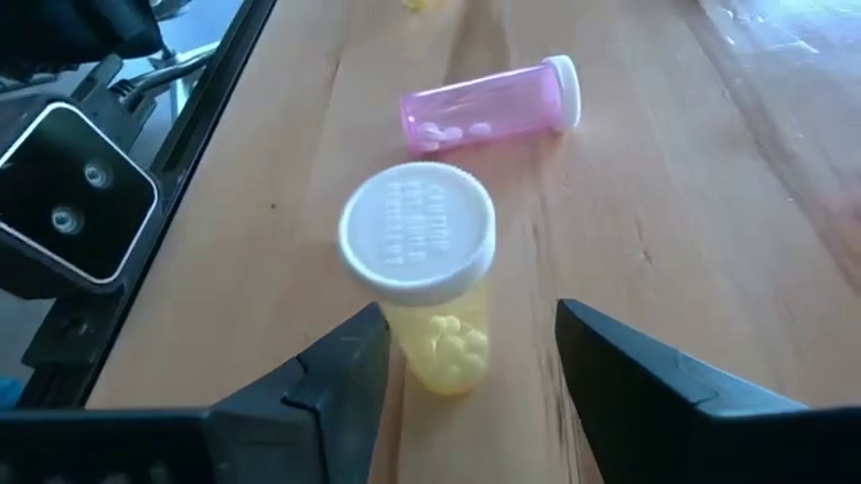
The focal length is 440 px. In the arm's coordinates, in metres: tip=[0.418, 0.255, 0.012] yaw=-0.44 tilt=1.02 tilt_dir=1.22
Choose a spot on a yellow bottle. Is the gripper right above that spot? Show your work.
Yellow bottle: pixel (420, 291)
Where the gripper would land: (481, 315)
Error right in the image: about -0.008 m
Error up in the image: about -0.016 m (measured in the arm's xy plane; from this camera angle, the point appears above the landing spot)
Image right, in the arm's axes = (cos(yaw), sin(yaw)) = (cos(-0.44), sin(-0.44)) = (0.905, -0.426)
Image up, in the arm's axes = (-sin(yaw), cos(yaw)) = (0.426, 0.905)
Move = error right * image right + error up * image up = -0.008 * (0.905, -0.426) + (-0.016) * (0.426, 0.905) = (-0.014, -0.011) m
Target = tip + move = (0.418, 0.255) + (-0.014, -0.011) = (0.404, 0.244) m
Length of the move = sqrt((-0.014)^2 + (-0.011)^2) = 0.018 m
Lined up (within 0.02 m)? 0.018 < 0.02, so yes
